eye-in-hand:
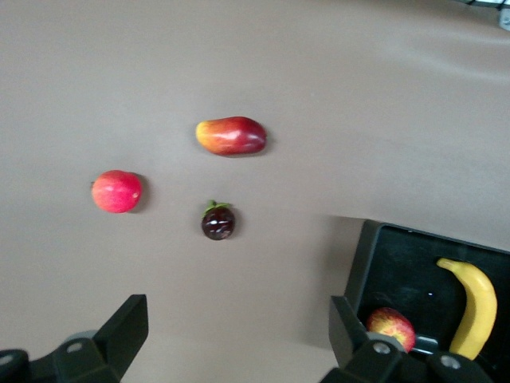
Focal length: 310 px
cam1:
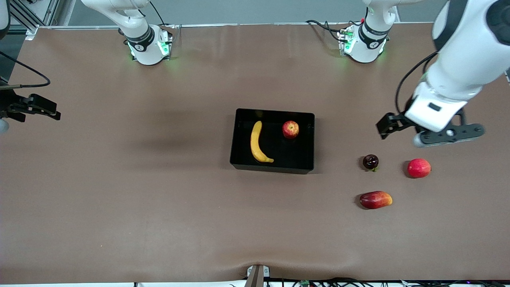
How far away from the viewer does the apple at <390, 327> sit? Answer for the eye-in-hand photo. approx. 0.506 metres
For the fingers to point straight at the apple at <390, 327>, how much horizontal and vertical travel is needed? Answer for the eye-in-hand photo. right by 0.230 metres, then down by 0.186 metres
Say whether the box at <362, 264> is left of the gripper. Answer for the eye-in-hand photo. no
